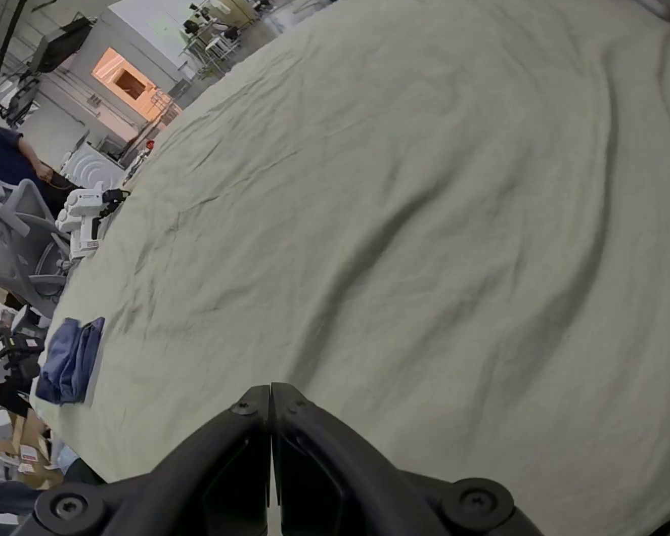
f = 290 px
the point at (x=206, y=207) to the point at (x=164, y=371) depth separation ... 4.3 inches.
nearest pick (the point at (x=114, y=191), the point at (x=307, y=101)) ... The point at (x=307, y=101).
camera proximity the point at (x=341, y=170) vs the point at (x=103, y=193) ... The point at (x=341, y=170).
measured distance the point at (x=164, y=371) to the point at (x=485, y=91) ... 15.8 inches.
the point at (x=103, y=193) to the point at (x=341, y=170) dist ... 33.9 inches.
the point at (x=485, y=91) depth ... 8.1 inches.
